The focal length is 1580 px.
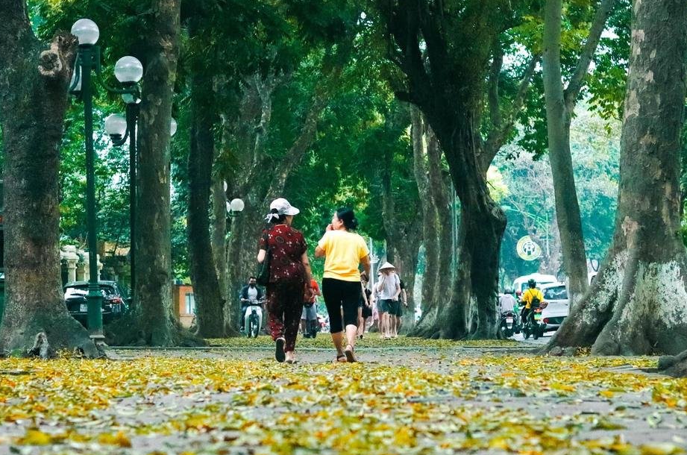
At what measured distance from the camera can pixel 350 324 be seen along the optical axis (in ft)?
57.3

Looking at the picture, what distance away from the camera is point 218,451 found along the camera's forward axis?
23.2 ft

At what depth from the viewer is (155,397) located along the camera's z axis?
11414mm

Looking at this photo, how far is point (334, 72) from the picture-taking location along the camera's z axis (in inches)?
1395

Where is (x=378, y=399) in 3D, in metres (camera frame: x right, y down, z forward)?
(0.23, 1.12, 10.29)

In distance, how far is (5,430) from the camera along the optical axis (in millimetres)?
8560

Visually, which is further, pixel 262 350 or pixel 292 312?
pixel 262 350

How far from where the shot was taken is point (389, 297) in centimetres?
3961

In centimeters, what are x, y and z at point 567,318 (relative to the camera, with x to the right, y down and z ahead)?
(288, 118, 2041)

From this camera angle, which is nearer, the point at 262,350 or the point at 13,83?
the point at 13,83

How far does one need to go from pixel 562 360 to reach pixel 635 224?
2442 millimetres

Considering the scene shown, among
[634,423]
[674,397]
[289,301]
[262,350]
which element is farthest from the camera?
[262,350]

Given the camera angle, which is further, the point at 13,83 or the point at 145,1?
the point at 145,1

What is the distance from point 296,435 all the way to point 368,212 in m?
46.1

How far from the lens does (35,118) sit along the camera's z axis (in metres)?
19.1

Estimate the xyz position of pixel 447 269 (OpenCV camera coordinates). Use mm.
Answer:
(2508, 1012, 37999)

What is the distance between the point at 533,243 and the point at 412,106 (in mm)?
33243

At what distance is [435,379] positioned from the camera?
13.1 metres

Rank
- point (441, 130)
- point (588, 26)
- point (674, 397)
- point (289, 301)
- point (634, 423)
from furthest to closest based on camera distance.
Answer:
point (588, 26)
point (441, 130)
point (289, 301)
point (674, 397)
point (634, 423)

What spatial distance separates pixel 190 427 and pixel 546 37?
1887 centimetres

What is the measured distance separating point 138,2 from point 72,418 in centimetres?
1902

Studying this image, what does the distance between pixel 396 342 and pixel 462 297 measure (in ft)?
5.68

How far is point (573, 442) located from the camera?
7.23 m
